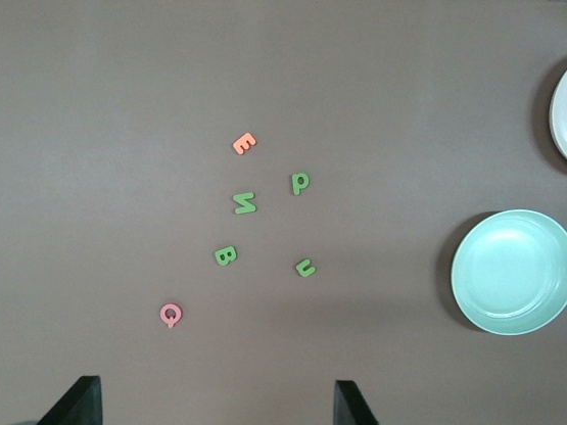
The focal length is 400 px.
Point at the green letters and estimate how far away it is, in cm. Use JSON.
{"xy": [245, 203], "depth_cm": 62.2}
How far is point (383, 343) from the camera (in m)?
0.650
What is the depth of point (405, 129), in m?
0.614
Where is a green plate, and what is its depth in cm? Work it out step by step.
Position in the image: (512, 272)
Edge pixels: (508, 210), (508, 335)
Span in the image = 335 - 210 = 125 px
True span ≈ 19.8 cm
Depth = focal length × true span / span in the image = 400 × 19.8 / 125 = 63.4 cm
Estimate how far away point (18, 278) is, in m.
0.633
